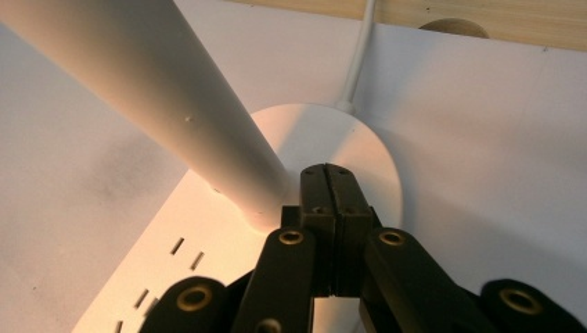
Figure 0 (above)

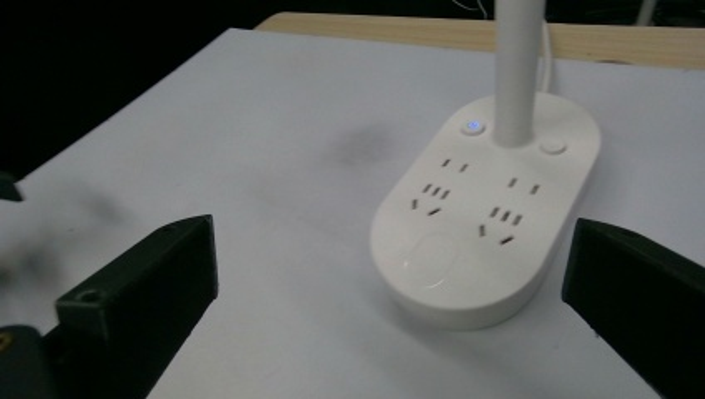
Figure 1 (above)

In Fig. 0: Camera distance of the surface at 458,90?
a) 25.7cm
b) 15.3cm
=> b
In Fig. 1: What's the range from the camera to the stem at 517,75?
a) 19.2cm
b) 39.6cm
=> a
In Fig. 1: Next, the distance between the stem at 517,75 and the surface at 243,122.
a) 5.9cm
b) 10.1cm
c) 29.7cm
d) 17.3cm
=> c
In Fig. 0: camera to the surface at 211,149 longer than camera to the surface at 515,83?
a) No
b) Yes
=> a
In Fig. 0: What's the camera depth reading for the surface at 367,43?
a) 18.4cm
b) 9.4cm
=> a
